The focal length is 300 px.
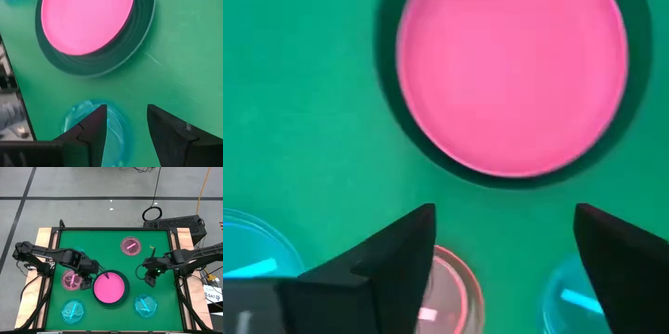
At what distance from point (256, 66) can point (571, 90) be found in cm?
29.5

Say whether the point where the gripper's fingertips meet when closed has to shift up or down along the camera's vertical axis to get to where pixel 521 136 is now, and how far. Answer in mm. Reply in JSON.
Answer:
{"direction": "up", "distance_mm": 49}

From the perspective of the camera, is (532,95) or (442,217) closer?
(532,95)

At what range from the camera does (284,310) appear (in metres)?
0.039

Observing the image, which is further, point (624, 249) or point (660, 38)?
point (660, 38)

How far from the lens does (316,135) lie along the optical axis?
30.3 centimetres

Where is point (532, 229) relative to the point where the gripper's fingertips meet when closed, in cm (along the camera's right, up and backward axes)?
(7.0, -4.6, -20.2)

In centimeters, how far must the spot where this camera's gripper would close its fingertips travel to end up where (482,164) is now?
18.2

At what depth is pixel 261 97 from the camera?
0.300m

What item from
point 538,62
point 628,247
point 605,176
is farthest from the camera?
point 605,176

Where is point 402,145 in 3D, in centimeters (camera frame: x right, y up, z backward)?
(-4.2, 2.1, -30.4)

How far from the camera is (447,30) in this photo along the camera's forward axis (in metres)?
0.274

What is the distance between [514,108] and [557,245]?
152 millimetres

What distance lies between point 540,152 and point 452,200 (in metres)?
0.100

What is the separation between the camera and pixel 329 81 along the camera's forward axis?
299 millimetres

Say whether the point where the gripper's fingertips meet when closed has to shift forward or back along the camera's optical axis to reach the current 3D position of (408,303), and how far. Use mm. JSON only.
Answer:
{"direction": "back", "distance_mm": 29}

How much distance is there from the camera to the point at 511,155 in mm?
287

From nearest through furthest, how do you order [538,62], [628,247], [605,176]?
[628,247]
[538,62]
[605,176]

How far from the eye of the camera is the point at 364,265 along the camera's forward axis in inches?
2.63

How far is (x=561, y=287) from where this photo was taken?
31.3cm

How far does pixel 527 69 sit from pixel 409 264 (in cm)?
24.4

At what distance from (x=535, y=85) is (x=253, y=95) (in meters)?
0.264

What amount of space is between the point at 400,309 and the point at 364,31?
0.930 ft

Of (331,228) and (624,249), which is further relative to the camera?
(331,228)

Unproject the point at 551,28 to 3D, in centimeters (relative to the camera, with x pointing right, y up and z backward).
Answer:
(9.7, 12.7, -26.8)

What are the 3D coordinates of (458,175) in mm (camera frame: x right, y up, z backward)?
(13, -9, -305)

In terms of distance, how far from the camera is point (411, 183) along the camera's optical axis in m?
0.306
